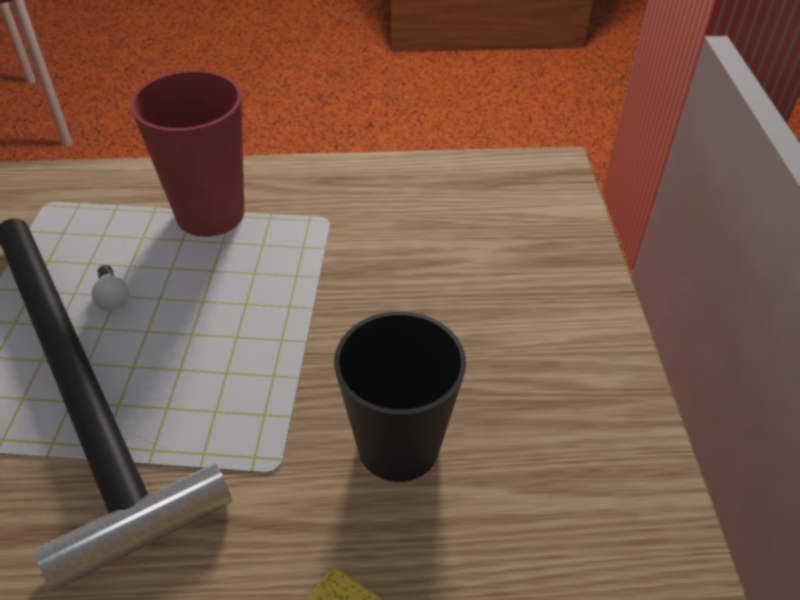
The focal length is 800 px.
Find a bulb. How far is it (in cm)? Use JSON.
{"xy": [109, 290], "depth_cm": 59.7}
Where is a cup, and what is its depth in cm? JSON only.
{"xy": [197, 152], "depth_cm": 60.2}
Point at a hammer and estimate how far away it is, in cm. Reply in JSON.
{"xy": [98, 439], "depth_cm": 50.6}
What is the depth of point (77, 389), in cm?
53.3
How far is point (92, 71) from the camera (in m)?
2.54
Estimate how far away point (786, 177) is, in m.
0.58
